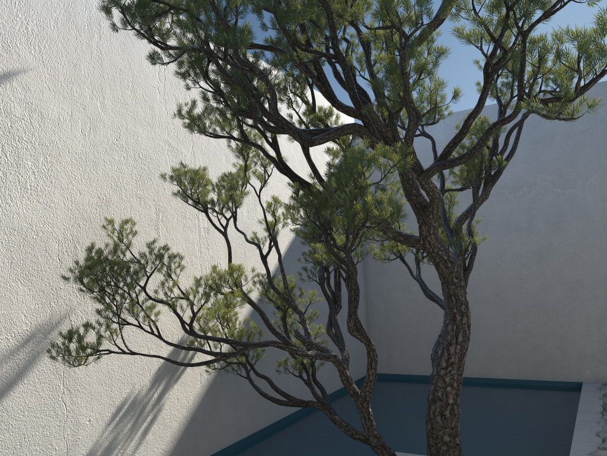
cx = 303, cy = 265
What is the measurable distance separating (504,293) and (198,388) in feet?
10.7

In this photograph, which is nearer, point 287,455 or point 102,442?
point 102,442

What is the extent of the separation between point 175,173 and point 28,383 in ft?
4.00

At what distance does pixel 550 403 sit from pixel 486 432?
3.28 ft

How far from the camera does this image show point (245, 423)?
154 inches

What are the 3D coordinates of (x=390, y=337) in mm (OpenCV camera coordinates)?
(971, 798, 5863)

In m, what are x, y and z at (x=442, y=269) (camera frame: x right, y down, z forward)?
(0.71, 0.02, 2.66)

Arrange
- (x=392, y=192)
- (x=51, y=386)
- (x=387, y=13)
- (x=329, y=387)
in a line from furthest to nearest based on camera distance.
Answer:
(x=329, y=387)
(x=392, y=192)
(x=51, y=386)
(x=387, y=13)

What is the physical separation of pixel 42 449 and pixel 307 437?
1978mm

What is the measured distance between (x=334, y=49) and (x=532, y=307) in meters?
3.86

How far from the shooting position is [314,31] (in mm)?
2932

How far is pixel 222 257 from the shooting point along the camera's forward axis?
150 inches

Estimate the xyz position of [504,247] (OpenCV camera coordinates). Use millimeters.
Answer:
(2005, -182, 5239)

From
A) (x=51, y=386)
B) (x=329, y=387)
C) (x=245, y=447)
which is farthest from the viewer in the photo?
(x=329, y=387)

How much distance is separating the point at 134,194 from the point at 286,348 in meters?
1.32

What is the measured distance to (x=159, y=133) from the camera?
10.9 feet

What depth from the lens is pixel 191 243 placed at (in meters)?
3.53

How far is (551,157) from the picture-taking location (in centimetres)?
500

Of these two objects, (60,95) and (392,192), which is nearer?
(60,95)

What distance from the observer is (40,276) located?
2.58 meters

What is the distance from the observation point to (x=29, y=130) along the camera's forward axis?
101 inches

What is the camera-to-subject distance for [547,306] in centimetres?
505

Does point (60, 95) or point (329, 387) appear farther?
point (329, 387)
